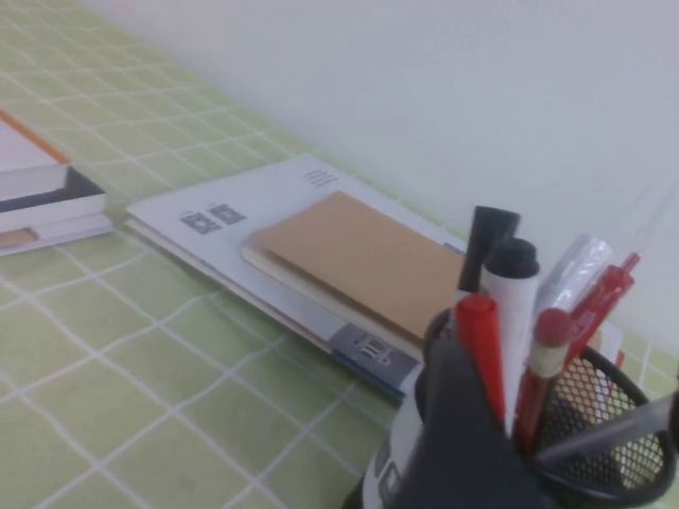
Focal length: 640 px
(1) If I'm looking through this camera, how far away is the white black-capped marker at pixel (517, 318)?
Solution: That's 19.0cm.
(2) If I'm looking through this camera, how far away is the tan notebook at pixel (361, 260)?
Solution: That's 40.0cm.
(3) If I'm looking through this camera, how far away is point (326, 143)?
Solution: That's 61.1cm.
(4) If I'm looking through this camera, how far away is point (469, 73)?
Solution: That's 52.4cm.
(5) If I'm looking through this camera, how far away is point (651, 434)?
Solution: That's 22.4cm.
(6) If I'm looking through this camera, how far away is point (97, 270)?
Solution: That's 34.7cm.
